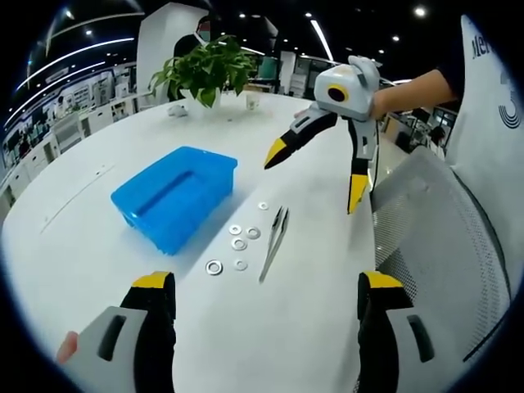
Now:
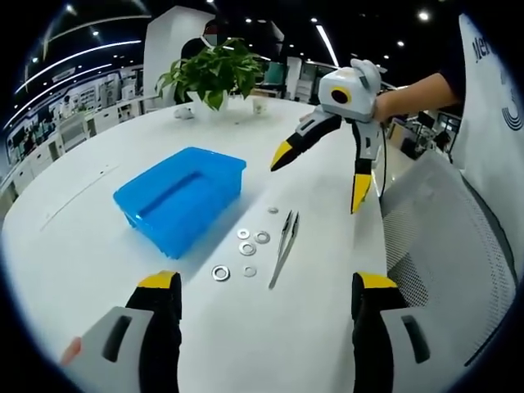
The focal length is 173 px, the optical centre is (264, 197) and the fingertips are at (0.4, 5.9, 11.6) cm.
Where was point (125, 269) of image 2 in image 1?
[123, 267]
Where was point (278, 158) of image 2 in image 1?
[272, 156]
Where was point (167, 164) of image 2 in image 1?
[161, 164]
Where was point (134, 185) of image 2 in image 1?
[131, 185]
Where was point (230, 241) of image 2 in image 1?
[222, 236]
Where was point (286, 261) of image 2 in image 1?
[275, 256]
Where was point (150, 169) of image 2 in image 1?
[145, 169]
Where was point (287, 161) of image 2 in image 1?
[281, 159]
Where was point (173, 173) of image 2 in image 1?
[168, 172]
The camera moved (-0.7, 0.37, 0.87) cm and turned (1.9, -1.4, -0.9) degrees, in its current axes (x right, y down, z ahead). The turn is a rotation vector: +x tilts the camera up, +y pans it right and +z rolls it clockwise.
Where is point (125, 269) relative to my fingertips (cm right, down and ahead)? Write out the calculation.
Match in image 1: (123, 267)
Lens distortion: too large to triangulate
Depth ≈ 14.0 cm
Right of the camera ≈ -16.3 cm
Down from the camera ≈ 8.5 cm
Offset = (right, down, depth) - fingertips = (-16.3, 8.5, 14.0) - (0.4, 5.9, 11.6) = (-16.7, 2.6, 2.4) cm
Between the fingers? no
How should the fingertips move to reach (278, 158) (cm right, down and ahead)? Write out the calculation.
Match in image 1: (272, 156)
Lens distortion: small
Corrected for the turn = (272, 156) rotated by (-1.9, 1.4, 0.9) degrees = (277, 162)
Disparity in y = 162 - 158 = 4 px, too small to triangulate
Depth ≈ 25.3 cm
Right of the camera = (x - centre x) × depth / focal length = (278 - 264) × 25.3 / 173 = 2.0 cm
Down from the camera = (y - centre y) × depth / focal length = (158 - 197) × 25.3 / 173 = -5.7 cm
Offset = (right, down, depth) - fingertips = (2.0, -5.7, 25.3) - (0.4, 5.9, 11.6) = (1.6, -11.6, 13.7) cm
Between the fingers? no
